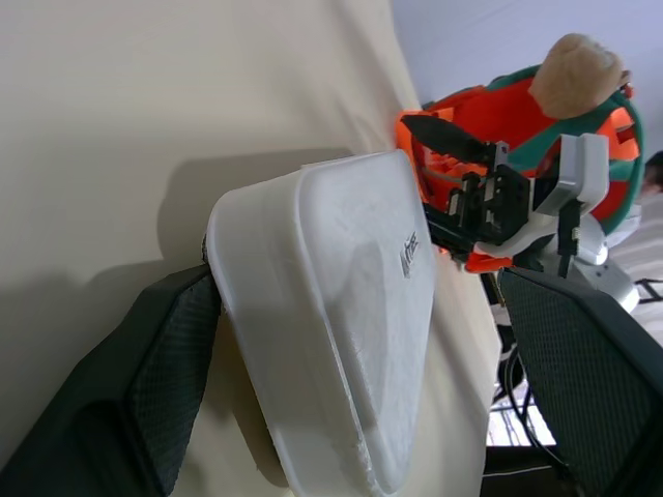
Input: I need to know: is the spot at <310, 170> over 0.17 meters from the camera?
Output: no
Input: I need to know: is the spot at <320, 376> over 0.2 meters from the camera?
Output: no
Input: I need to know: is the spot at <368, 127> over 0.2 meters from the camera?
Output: yes
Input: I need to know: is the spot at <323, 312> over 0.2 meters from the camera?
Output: no
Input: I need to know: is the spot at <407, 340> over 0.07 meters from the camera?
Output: yes
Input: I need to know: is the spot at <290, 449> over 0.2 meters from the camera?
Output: no
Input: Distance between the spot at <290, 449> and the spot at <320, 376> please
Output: roughly 0.02 meters
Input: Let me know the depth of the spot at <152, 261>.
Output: roughly 0.09 meters
